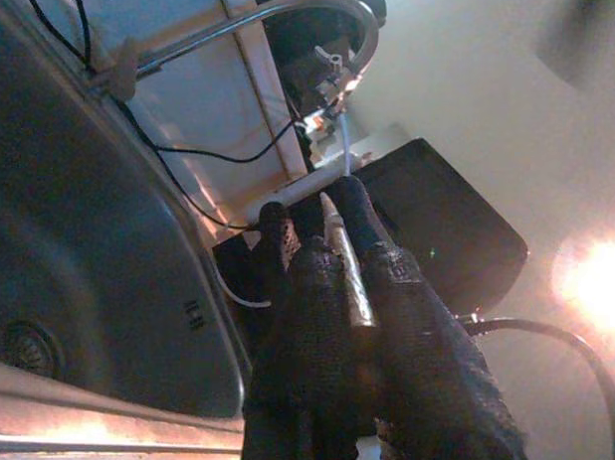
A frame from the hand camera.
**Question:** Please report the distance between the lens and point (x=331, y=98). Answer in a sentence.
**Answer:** Measured from the camera, point (x=331, y=98) is 43.9 cm away.

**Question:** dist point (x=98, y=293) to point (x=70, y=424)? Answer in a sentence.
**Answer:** Measured in 3D, the distance from point (x=98, y=293) to point (x=70, y=424) is 41.1 cm.

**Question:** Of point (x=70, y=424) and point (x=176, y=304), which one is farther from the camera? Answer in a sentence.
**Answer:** Between point (x=176, y=304) and point (x=70, y=424), the one lying at greater depth is point (x=176, y=304).

